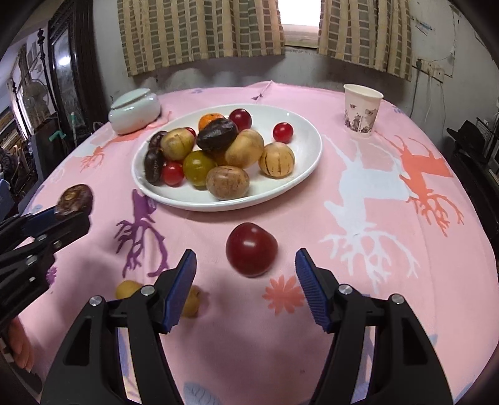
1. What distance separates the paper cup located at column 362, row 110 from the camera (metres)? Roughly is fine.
0.24 metres
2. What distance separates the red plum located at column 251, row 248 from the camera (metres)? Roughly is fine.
0.13 metres
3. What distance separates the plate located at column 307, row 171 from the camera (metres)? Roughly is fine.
0.18 metres
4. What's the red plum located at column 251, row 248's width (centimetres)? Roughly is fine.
4 centimetres
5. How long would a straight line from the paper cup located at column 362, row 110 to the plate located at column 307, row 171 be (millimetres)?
188 millimetres
